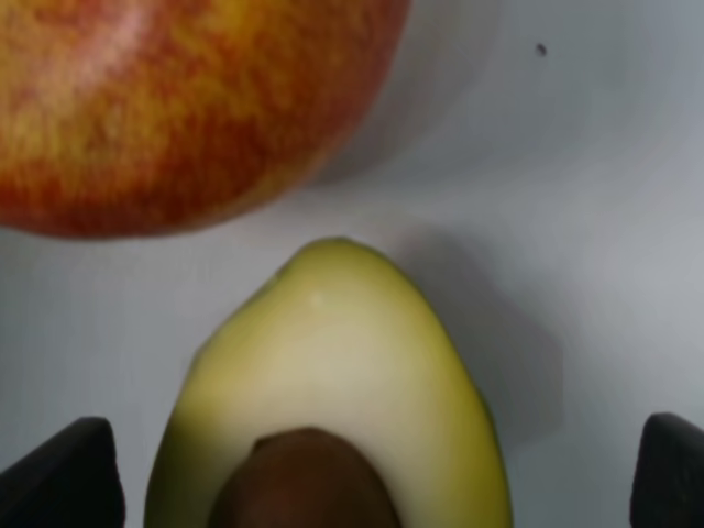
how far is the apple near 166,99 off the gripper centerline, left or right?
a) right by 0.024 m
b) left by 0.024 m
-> b)
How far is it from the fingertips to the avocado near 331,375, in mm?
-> 15 mm
